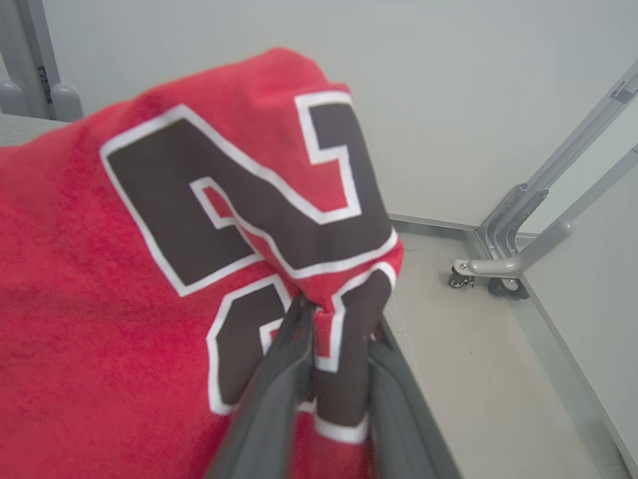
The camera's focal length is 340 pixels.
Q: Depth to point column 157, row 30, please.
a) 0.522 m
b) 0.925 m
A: a)
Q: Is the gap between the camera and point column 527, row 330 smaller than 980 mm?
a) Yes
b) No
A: a)
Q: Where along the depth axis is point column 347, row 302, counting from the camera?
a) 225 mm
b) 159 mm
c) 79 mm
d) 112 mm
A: c)
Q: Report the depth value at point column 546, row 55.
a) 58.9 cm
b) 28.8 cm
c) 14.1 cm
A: a)
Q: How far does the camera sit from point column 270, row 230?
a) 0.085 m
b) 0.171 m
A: a)
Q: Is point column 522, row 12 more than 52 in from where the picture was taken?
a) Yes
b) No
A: b)
